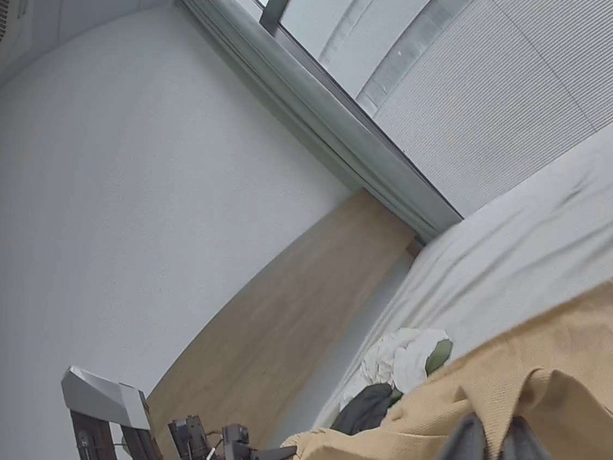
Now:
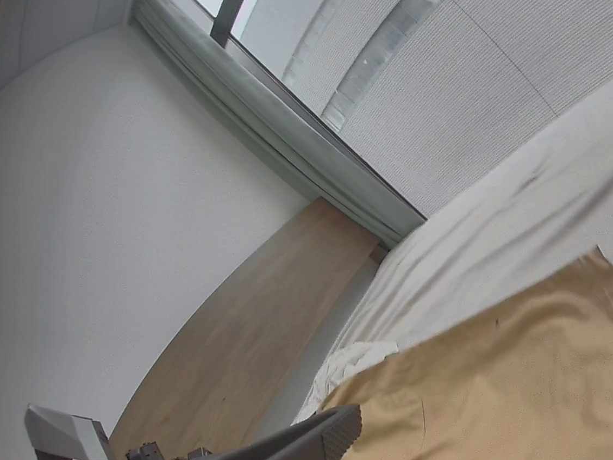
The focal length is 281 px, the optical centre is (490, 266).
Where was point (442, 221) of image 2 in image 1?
[483, 222]
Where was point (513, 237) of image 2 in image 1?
[558, 246]
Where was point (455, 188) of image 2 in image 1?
[492, 190]
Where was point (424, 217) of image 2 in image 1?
[459, 214]
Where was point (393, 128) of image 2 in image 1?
[437, 128]
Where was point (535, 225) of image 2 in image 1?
[579, 238]
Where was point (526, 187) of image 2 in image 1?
[568, 200]
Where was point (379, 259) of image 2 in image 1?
[414, 251]
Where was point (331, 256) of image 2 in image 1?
[372, 245]
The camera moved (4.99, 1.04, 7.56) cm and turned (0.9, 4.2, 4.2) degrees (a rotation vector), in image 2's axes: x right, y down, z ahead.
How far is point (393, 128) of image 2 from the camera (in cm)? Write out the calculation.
In image 1: (437, 128)
Lens distortion: too large to triangulate
Estimated depth ≈ 114.3 cm
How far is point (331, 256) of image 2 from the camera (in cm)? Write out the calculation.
In image 1: (372, 245)
Lens distortion: too large to triangulate
Estimated depth ≈ 115.9 cm
